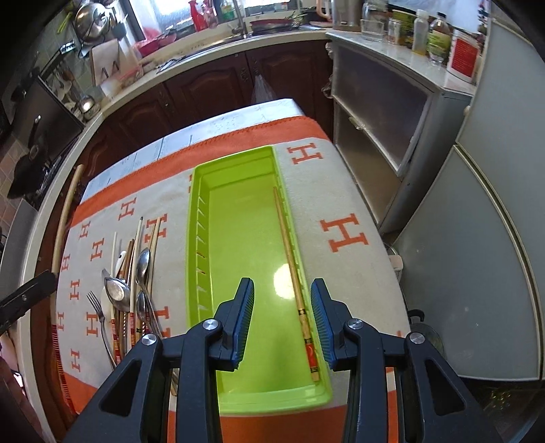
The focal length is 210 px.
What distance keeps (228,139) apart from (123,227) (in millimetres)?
263

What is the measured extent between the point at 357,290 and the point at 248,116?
41.0cm

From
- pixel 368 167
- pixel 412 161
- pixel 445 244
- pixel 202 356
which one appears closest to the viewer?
pixel 202 356

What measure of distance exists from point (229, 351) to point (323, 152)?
12.29 inches

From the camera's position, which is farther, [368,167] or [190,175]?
[368,167]

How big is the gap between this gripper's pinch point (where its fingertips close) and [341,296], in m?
0.105

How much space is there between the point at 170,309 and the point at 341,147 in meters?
1.065

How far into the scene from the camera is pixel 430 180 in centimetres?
50.3

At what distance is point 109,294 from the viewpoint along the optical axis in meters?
0.222

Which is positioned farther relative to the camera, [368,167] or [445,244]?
[368,167]

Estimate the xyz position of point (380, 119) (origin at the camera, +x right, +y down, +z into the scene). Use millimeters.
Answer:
(315, -368, 545)

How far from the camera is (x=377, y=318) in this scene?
7.52 inches

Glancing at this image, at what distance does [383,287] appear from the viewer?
0.207 m

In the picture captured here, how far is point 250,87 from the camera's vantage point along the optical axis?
2.471 ft

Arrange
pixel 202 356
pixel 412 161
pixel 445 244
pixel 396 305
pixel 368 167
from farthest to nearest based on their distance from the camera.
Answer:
pixel 368 167 → pixel 412 161 → pixel 445 244 → pixel 396 305 → pixel 202 356

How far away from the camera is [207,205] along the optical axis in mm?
283

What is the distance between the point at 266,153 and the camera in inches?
10.89

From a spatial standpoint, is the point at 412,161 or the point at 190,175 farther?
the point at 412,161

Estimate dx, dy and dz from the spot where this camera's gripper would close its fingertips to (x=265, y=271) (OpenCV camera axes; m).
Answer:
(-0.020, 0.005, 0.104)

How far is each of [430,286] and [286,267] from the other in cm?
56.5

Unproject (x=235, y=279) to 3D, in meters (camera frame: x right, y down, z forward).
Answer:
(-0.053, 0.052, 0.234)

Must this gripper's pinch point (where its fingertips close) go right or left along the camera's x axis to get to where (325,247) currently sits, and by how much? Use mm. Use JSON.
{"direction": "right", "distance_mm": 49}

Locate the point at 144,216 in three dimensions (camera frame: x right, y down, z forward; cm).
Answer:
(-24.2, -3.2, 30.8)

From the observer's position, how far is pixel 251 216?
271 millimetres

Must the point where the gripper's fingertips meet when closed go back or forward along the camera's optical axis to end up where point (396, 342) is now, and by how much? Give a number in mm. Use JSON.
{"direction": "back", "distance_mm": 59}

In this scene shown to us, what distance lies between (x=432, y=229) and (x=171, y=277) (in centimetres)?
62.6

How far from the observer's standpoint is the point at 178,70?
0.584 m
